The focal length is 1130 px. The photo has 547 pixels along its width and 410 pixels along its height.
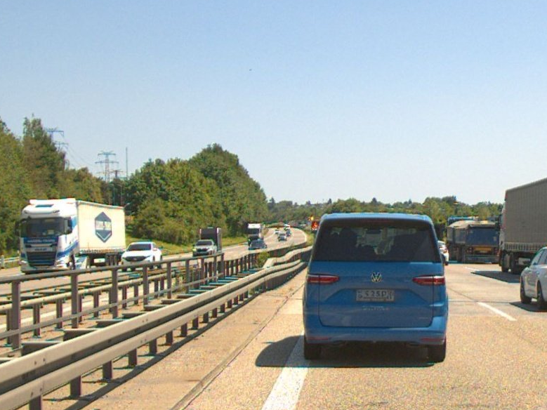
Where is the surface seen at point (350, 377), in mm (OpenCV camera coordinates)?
(882, 1883, 12952)

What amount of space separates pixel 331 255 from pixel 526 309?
40.1 ft

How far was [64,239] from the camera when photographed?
206ft

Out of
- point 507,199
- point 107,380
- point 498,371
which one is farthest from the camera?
point 507,199

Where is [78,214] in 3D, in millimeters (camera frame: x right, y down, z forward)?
(-10795, 507, 64808)

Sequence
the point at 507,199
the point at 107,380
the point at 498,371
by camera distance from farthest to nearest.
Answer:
the point at 507,199, the point at 498,371, the point at 107,380

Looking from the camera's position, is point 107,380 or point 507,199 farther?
point 507,199

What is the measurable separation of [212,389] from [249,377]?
3.75 ft

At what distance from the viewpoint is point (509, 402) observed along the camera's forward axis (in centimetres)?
1068

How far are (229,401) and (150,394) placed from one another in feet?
2.53

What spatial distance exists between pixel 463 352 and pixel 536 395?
443 cm

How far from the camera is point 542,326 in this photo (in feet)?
66.3

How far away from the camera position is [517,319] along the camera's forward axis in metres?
22.0

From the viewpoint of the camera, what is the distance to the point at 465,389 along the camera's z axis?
11783 millimetres

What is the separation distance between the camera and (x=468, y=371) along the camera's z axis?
532 inches

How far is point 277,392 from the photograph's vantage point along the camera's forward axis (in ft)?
38.1

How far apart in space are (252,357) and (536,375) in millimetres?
3912

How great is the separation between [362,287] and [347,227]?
29.1 inches

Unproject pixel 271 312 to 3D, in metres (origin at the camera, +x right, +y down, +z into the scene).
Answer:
(-0.04, 2.04, 22.68)

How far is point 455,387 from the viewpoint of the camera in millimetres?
11947

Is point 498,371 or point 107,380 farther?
point 498,371

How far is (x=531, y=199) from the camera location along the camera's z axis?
159ft
